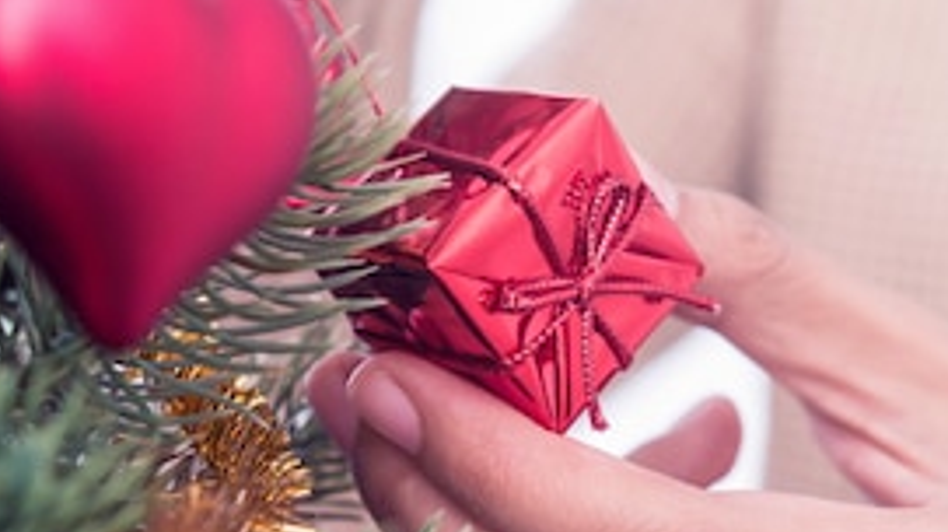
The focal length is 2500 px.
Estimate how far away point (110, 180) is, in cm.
21.4
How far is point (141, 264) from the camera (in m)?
0.22
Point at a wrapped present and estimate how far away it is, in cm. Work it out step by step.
Pixel: (526, 253)
Edge pixels: (449, 92), (603, 421)
Span in the image = sqrt((603 - 449)**2 + (421 - 92)**2) = 363 px
True span ~ 4.3 cm
Distance from the camera = focal length * true span / span in the image = 2500 * 4.3 / 363 = 29.6 cm
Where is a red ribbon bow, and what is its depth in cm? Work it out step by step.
Pixel: (571, 267)
Edge pixels: (501, 169), (603, 425)
Span in the image = sqrt((603 - 501)**2 + (425 - 169)**2) = 276 px
True span ~ 3.3 cm
Distance from the camera = focal length * true span / span in the image = 2500 * 3.3 / 276 = 29.9 cm
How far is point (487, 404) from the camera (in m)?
0.30
